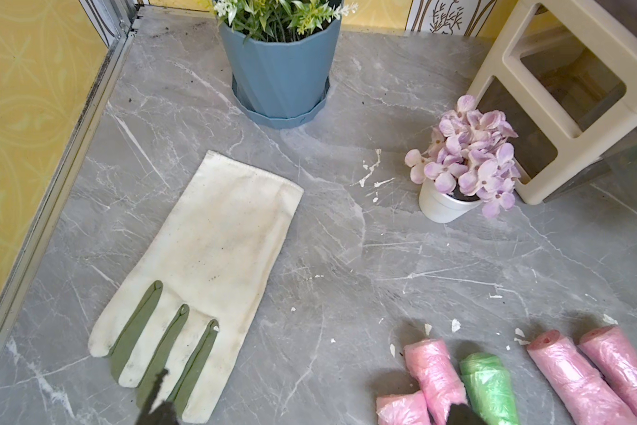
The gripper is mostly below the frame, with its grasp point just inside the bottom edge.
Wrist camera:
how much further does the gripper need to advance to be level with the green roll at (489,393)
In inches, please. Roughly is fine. Roughly 5 in
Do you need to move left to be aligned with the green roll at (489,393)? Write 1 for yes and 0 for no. 0
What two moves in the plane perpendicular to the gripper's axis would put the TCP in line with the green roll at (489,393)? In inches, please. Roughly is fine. 6 in right, 6 in down
